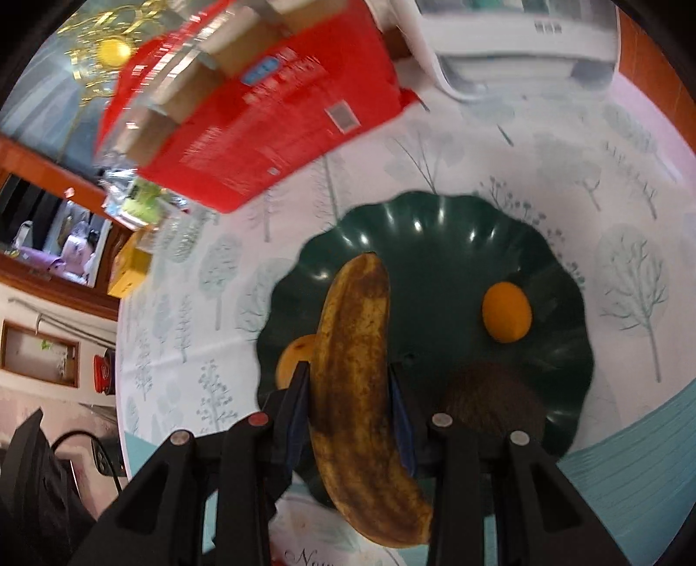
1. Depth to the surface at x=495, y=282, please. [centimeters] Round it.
approx. 16 centimeters
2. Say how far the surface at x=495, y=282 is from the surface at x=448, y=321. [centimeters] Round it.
approx. 4 centimeters
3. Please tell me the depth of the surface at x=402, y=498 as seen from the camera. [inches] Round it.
approx. 3 inches
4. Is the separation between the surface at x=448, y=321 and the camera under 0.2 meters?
yes
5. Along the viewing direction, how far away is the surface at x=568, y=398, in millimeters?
approx. 109 millimeters
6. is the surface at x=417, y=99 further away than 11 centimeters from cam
yes
